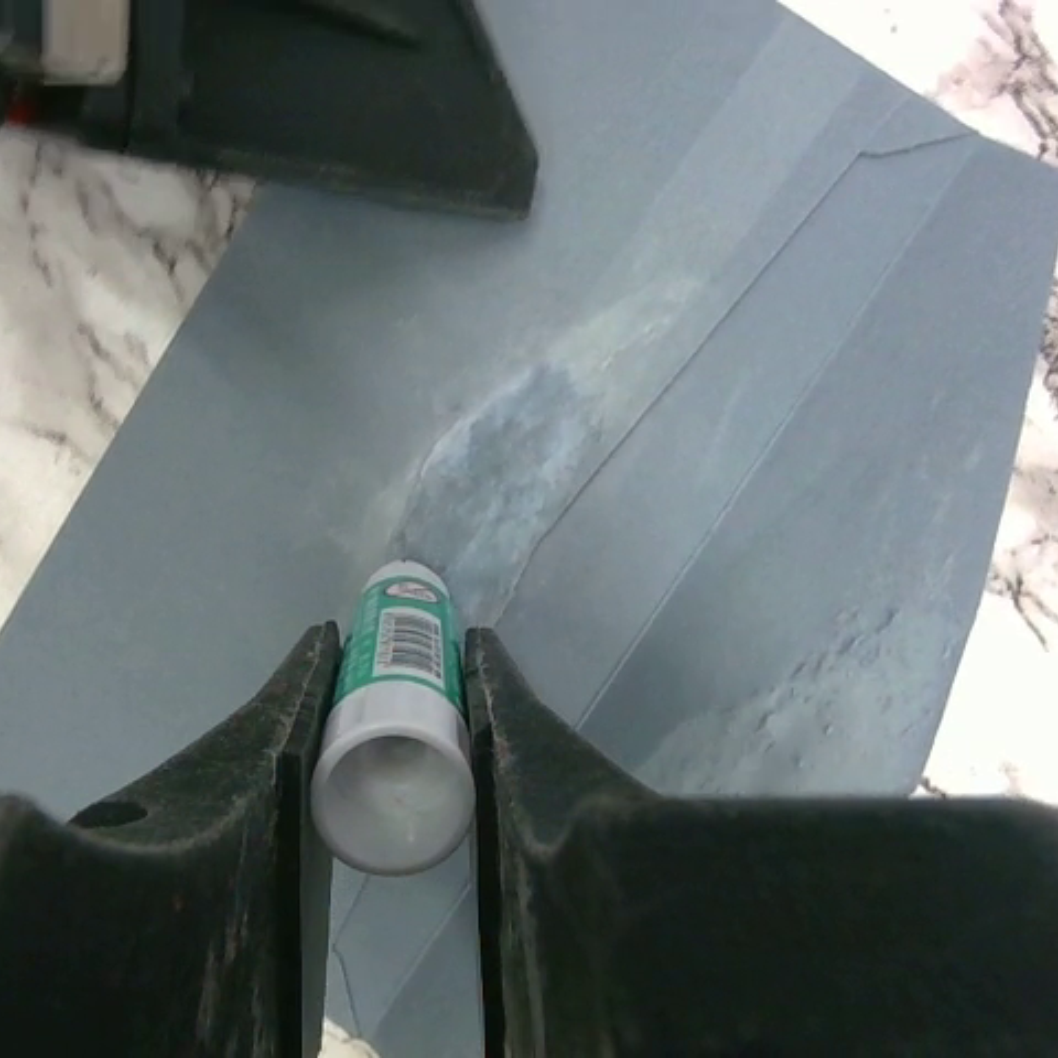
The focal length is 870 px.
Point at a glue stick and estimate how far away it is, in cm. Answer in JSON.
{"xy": [393, 787], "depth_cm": 10.4}
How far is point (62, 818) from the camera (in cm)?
18.5
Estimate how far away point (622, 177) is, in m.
0.164
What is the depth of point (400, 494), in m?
0.171
